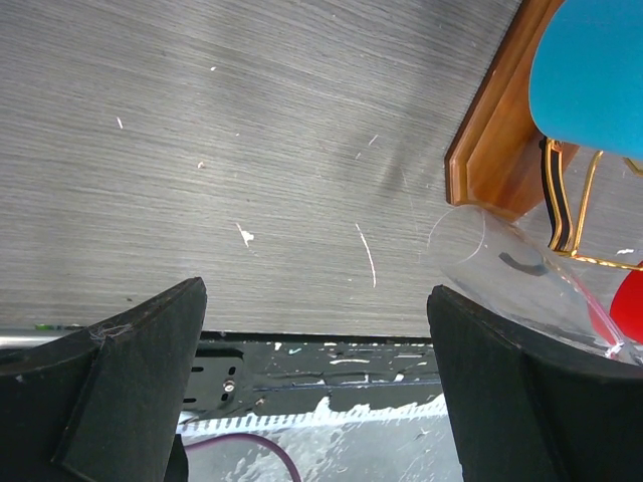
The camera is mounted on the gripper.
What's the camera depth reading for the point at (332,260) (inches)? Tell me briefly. Approximately 14.2 inches.
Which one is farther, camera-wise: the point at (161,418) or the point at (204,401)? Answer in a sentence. My answer is the point at (204,401).
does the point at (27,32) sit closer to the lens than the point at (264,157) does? Yes
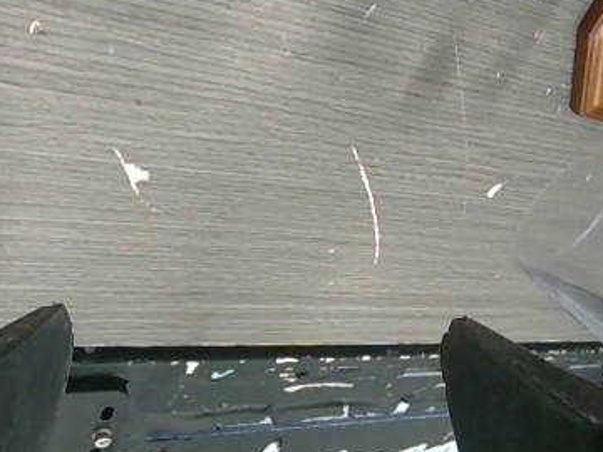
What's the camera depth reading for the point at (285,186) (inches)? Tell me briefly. Approximately 11.5 inches.
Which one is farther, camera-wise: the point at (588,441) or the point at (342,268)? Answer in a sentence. My answer is the point at (342,268).
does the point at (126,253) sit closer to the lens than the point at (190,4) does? No
